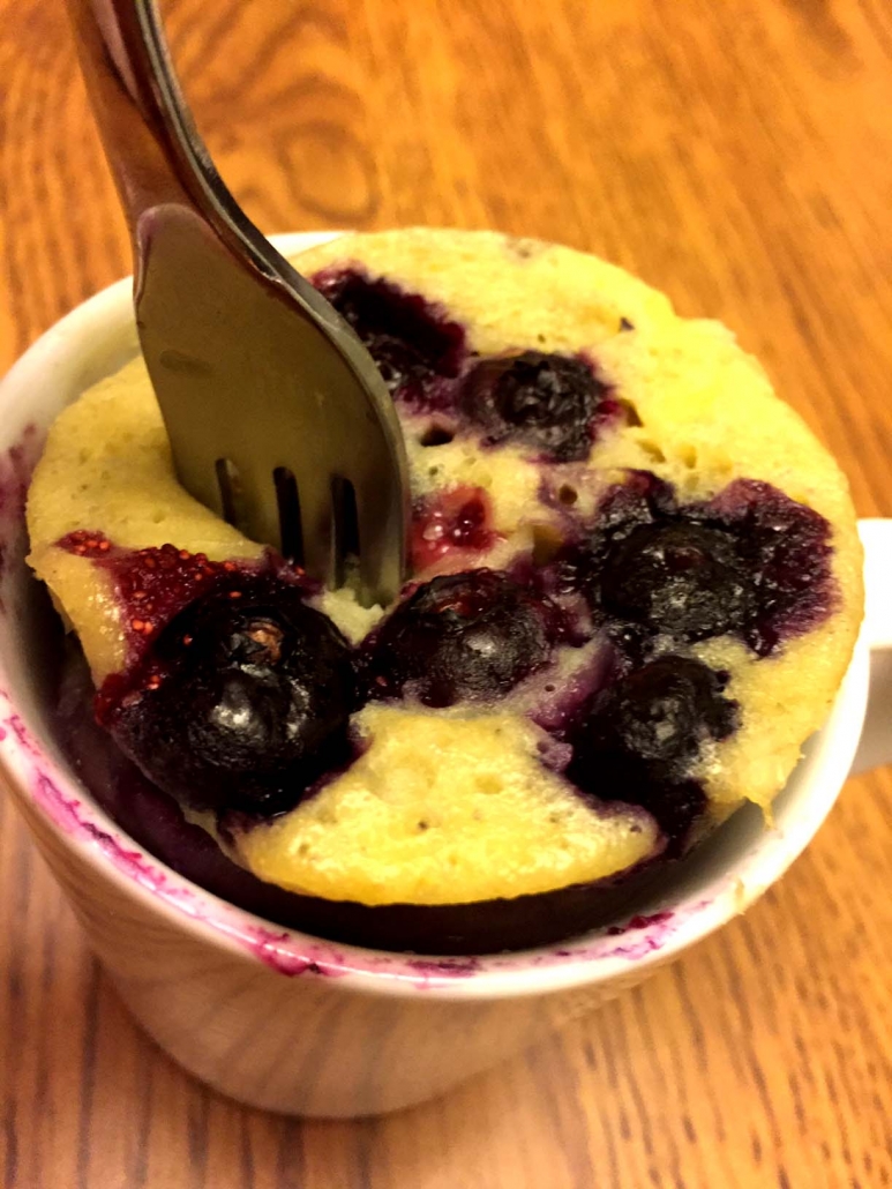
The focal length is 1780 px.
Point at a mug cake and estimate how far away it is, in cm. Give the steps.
Pixel: (503, 633)
Opposite edges: (69, 746), (842, 484)
Size in pixels = sqrt((842 - 69)^2 + (746 - 484)^2) = 816 px
Real size ≈ 7.4 cm
Depth = focal length * real size / size in pixels = 1780 * 7.4 / 816 = 16.1 cm
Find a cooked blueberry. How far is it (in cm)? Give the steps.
Pixel: (242, 701)
Opposite edges: (159, 786), (323, 615)
Size in pixels = sqrt((323 - 159)^2 + (786 - 615)^2) = 237 px
Real size ≈ 2.0 cm
Depth = focal length * real size / size in pixels = 1780 * 2.0 / 237 = 15.0 cm
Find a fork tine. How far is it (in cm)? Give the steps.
Pixel: (317, 525)
Opposite edges: (313, 471), (325, 584)
Size in pixels = sqrt((325 - 313)^2 + (584 - 471)^2) = 114 px
Real size ≈ 1.1 cm
Depth = focal length * real size / size in pixels = 1780 * 1.1 / 114 = 17.2 cm
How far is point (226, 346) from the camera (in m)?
0.16
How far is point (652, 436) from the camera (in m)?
0.18
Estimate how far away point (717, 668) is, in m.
0.16
